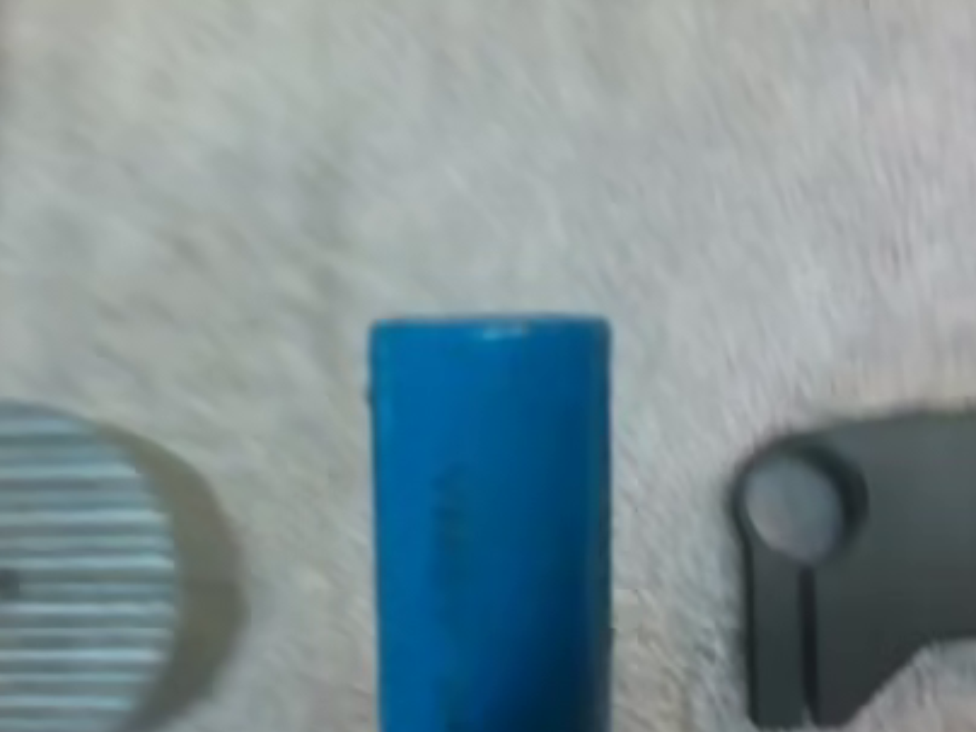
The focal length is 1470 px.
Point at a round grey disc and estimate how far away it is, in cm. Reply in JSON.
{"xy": [6, 607], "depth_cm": 19.7}
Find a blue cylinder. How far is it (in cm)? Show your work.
Location: (489, 404)
Opposite edges: (380, 706), (607, 703)
Size in the image = √((607 − 380)² + (706 − 703)²) = 227 px
Actual size ≈ 1.4 cm
Depth = focal length × actual size / size in the image = 1470 × 1.4 / 227 = 9.1 cm
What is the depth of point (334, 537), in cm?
21.9
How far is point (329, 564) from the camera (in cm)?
21.9
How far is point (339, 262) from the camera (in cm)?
21.9
